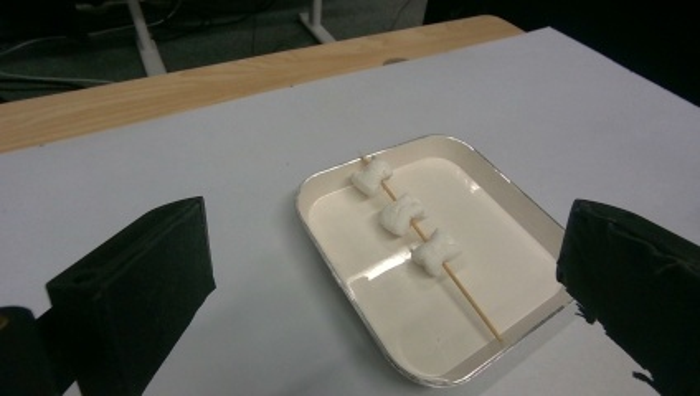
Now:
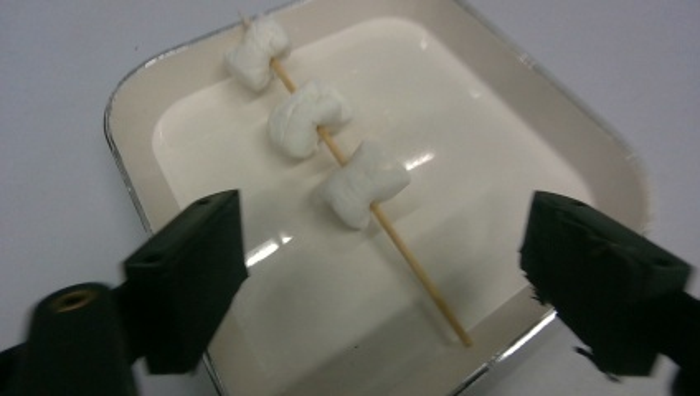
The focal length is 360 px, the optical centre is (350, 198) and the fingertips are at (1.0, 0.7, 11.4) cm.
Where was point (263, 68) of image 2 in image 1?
[377, 185]
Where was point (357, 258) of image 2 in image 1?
[434, 293]
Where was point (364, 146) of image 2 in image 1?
[438, 230]
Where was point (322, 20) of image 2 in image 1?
[402, 159]
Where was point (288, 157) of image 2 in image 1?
[392, 235]
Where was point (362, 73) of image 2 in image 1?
[425, 190]
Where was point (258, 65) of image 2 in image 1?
[375, 183]
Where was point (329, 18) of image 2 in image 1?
[405, 158]
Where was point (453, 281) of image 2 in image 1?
[490, 306]
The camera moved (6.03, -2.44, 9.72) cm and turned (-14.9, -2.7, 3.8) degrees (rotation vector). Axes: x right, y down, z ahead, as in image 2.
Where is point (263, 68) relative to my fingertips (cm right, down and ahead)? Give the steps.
In image 1: (377, 185)
Lens distortion: small
Corrected for the turn = (377, 185) rotated by (14.9, 2.7, -3.8) degrees = (392, 85)
Disparity in x = 392 − 263 = 129 px
Pixels from centre = 392 − 350 = 42 px
Depth = (focal length × move right − pixels from centre × move ahead) / disparity = (360 × 6.03 − 42 × 9.72) / 129 = (2170.8 − 408.24) / 129 = 1762.56 / 129 = 13.7 cm
Right of the camera = (x − centre x) × depth / focal length = (263 − 350) × 13.7 / 360 = -3.3 cm
Down from the camera = (y − centre y) × depth / focal length = (68 − 198) × 13.7 / 360 = -4.9 cm
Offset = (right, down, depth) − fingertips = (-3.3, -4.9, 13.7) − (1.0, 0.7, 11.4) = (-4.3, -5.6, 2.3) cm
Between the fingers? no
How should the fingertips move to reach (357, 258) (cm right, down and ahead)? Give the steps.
In image 1: (434, 293)
Lens distortion: small
Corrected for the turn = (434, 293) rotated by (14.9, 2.7, -3.8) degrees = (452, 192)
Disparity in x = 452 − 357 = 95 px
Pixels from centre = 452 − 350 = 102 px
Depth = (focal length × move right − pixels from centre × move ahead) / disparity = (360 × 6.03 − 102 × 9.72) / 95 = (2170.8 − 991.44) / 95 = 1179.36 / 95 = 12.4 cm
Right of the camera = (x − centre x) × depth / focal length = (357 − 350) × 12.4 / 360 = 0.2 cm
Down from the camera = (y − centre y) × depth / focal length = (258 − 198) × 12.4 / 360 = 2.1 cm
Offset = (right, down, depth) − fingertips = (0.2, 2.1, 12.4) − (1.0, 0.7, 11.4) = (-0.8, 1.4, 1.0) cm
Between the fingers? maybe
